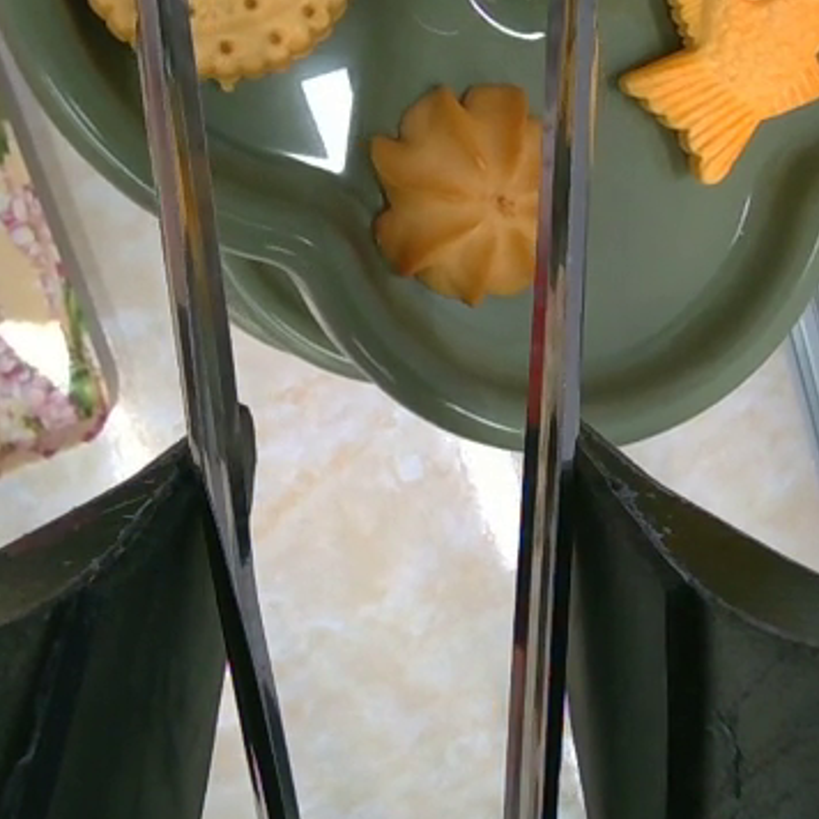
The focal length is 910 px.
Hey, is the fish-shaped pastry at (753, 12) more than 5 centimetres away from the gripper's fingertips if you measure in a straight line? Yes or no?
yes
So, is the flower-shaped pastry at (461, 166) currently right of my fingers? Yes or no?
yes
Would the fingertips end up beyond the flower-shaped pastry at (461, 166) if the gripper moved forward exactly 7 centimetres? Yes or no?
yes
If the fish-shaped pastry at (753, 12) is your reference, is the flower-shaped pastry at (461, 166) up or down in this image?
down
